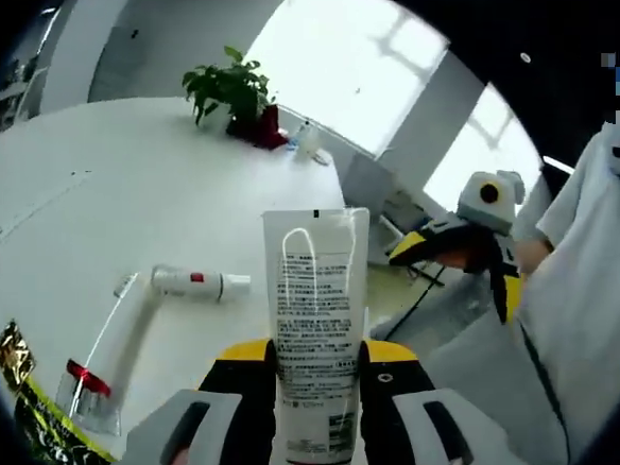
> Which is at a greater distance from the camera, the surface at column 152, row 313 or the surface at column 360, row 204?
surface at column 360, row 204
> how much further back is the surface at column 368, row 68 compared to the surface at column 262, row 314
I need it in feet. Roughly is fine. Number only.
5
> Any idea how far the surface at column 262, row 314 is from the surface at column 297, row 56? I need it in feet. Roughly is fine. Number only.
8
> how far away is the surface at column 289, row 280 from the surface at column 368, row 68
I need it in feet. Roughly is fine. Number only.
8
